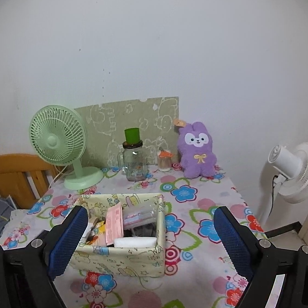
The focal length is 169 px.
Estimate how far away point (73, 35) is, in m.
0.506
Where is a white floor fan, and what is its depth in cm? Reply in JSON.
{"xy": [294, 171], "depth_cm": 52.0}
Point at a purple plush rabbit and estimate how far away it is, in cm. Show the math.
Position in the image: (197, 151)
Edges: (179, 153), (212, 148)
Size in the image = √((212 − 179)² + (153 − 148)²) = 33 px
Physical size ≈ 12.4 cm
Depth = focal length × physical size ÷ size in the image = 169 × 12.4 ÷ 33 = 63.5 cm
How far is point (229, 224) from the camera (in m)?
0.089
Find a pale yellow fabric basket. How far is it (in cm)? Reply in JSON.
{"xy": [121, 261], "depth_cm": 24.0}
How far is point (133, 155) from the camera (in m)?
0.572
